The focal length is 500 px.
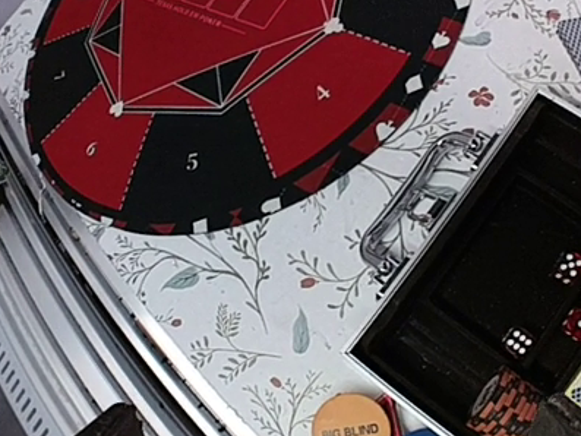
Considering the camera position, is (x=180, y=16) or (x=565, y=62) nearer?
(x=565, y=62)

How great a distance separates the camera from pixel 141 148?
16.03 inches

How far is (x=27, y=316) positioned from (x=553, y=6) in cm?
51.5

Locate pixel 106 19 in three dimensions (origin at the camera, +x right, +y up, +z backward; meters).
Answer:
(-0.199, 0.205, -0.477)

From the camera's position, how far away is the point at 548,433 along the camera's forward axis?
87 millimetres

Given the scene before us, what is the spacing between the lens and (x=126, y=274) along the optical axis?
0.381 metres

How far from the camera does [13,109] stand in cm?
49.6

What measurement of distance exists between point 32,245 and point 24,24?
307 mm

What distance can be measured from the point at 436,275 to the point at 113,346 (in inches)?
9.92

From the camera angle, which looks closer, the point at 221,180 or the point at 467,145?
the point at 467,145

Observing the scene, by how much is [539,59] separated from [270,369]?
28.6 cm

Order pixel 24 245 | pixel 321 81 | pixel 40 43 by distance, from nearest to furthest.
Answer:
pixel 321 81, pixel 24 245, pixel 40 43

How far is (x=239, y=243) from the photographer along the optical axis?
0.355m

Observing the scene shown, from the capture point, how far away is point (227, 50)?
404 mm

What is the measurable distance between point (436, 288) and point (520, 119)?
11.5 centimetres

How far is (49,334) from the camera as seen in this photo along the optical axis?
1.299 feet

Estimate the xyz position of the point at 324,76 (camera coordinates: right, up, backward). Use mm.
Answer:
(25, 106, -364)

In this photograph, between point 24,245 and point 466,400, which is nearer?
point 466,400

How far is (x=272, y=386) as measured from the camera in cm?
31.9

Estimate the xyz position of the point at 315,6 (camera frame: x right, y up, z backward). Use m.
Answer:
(0.019, 0.174, -0.387)

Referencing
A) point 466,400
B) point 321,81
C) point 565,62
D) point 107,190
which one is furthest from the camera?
point 107,190

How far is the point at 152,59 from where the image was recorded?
0.433 m

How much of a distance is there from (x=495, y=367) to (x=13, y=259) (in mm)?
423
